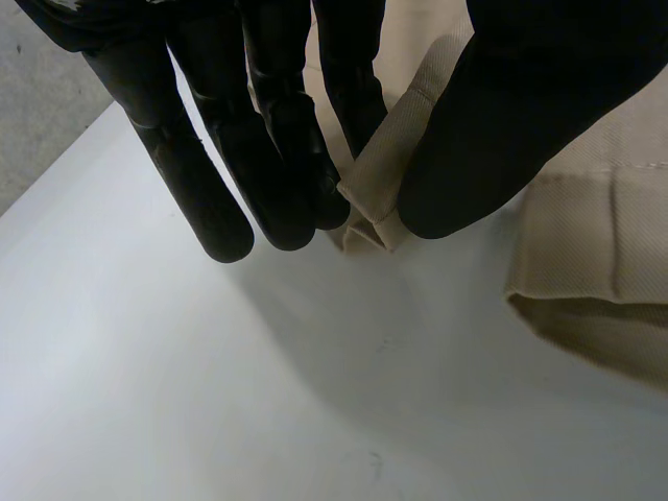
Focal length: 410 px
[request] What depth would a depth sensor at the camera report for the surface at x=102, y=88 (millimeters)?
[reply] 518
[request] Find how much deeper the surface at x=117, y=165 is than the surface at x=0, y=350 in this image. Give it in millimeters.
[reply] 95
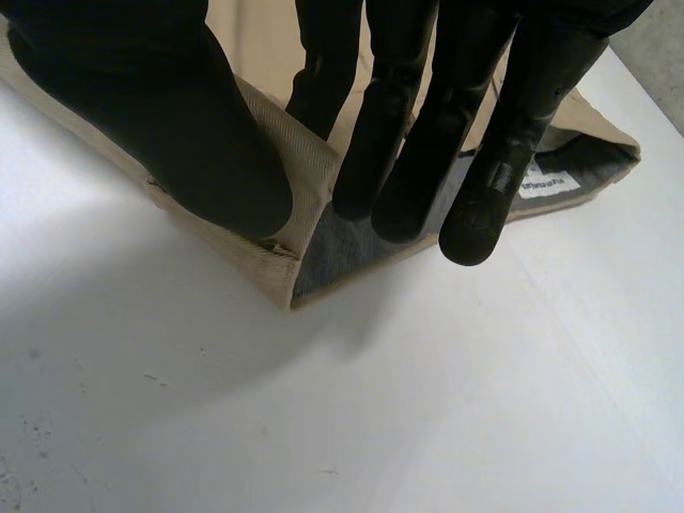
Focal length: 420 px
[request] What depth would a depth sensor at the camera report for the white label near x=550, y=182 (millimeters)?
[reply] 299
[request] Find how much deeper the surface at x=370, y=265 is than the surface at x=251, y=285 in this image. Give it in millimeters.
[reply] 32
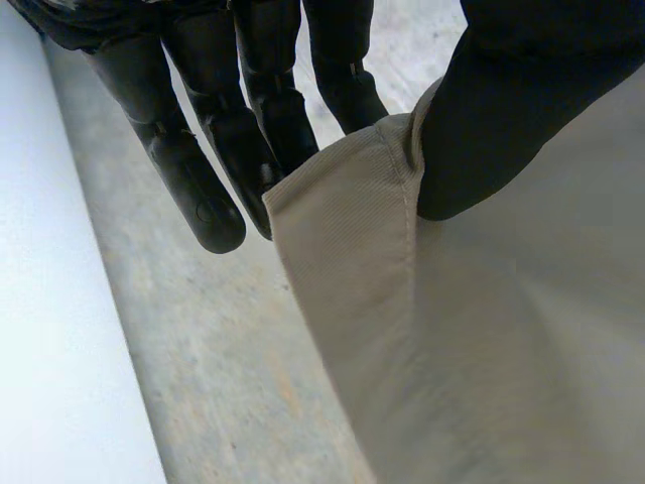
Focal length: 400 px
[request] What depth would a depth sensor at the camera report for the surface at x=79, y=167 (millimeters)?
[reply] 866
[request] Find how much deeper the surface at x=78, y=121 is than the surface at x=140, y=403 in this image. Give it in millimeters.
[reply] 300
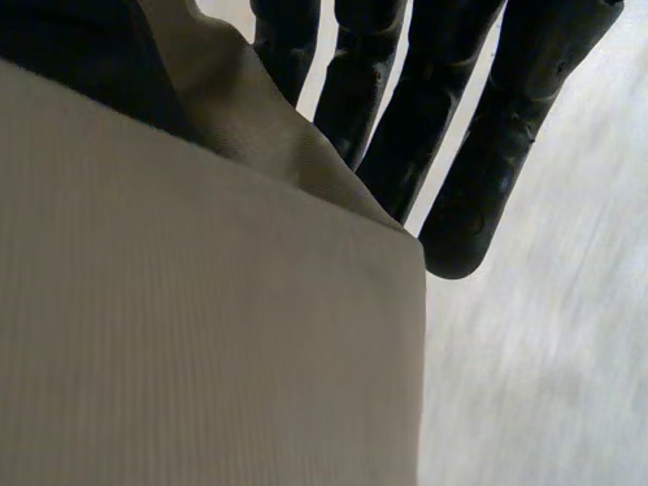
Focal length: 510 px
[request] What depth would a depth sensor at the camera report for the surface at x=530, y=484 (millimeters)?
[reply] 524
